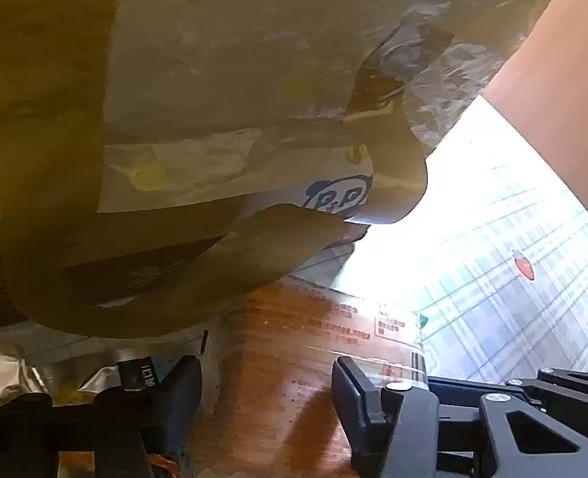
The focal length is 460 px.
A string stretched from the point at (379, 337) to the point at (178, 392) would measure 89 mm.
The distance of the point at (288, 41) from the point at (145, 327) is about 119 mm.
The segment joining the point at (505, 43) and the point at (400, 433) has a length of 141 mm.
